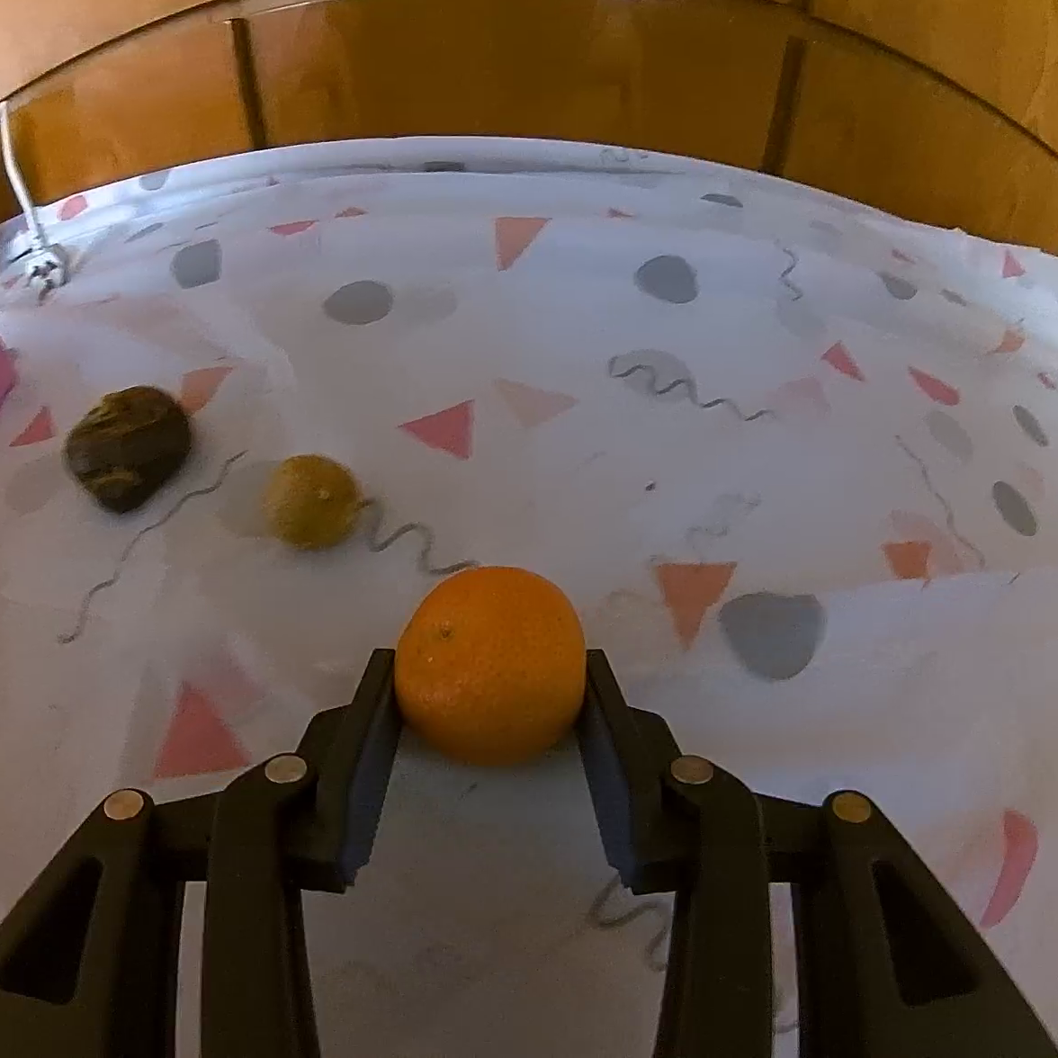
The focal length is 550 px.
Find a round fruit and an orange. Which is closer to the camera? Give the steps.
Round fruit: pixel (310, 495), depth ≈ 14.0 cm
Orange: pixel (490, 653), depth ≈ 9.7 cm
Comparison: 9.7 < 14.0
Closer to the camera: orange
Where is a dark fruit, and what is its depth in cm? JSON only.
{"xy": [130, 443], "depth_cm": 14.9}
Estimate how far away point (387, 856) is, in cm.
10.1
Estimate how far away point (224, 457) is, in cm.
17.1
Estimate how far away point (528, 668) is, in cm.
9.6
